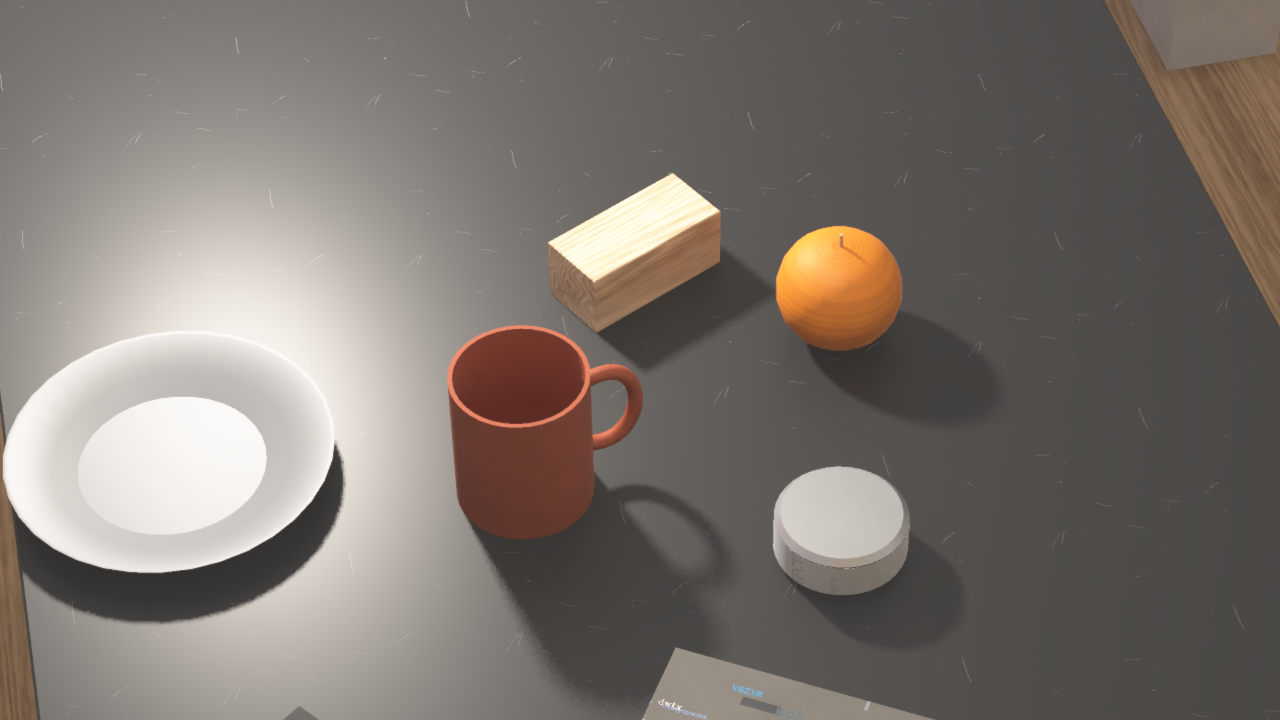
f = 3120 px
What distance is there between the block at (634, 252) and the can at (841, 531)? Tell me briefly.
Approximately 0.9 ft.
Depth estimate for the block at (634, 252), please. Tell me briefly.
Somewhere near 6.9 ft.
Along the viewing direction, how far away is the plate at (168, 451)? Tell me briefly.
6.7 ft from the camera.
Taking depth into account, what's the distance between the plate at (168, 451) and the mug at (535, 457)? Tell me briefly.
My estimate is 0.9 ft.
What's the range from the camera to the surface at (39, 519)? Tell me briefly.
6.5 ft from the camera.
